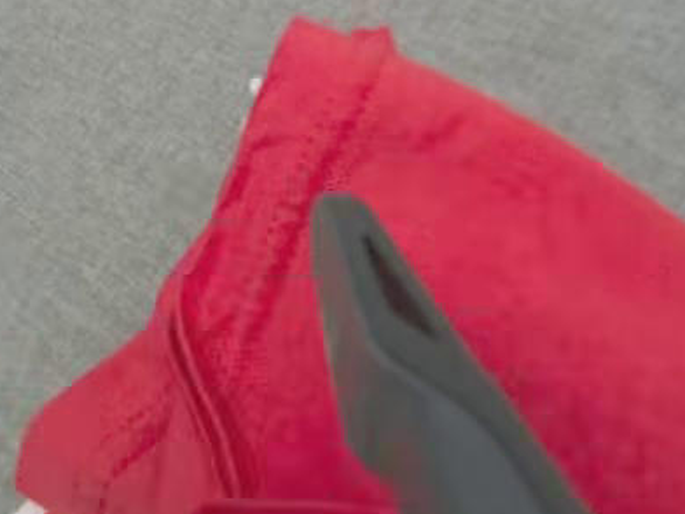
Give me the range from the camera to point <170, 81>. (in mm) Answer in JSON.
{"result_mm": 204}
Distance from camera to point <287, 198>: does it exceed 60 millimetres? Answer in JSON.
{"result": true}
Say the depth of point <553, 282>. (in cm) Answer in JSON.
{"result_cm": 13.6}
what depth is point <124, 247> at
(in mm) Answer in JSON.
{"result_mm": 186}
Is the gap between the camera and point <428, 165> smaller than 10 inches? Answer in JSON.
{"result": true}
